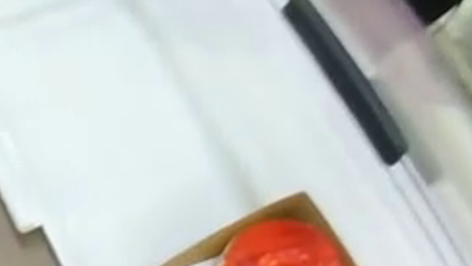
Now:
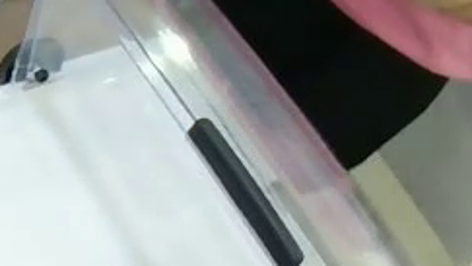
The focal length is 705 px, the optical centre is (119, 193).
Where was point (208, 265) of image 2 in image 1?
[301, 160]
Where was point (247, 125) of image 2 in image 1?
[345, 6]
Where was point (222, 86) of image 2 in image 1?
out of view
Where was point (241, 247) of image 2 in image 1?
[334, 147]
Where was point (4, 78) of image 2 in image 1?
out of view
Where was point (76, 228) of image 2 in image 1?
[161, 122]
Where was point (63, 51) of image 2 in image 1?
out of view
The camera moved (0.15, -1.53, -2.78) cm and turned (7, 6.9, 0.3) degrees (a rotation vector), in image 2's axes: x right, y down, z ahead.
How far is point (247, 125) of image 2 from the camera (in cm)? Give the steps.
Match in image 1: (345, 6)
Lens distortion: too large to triangulate
Depth by eye: about 39.0 cm
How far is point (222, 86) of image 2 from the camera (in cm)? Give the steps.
Match in image 1: out of view, so can't triangulate
Depth by eye: about 40.6 cm
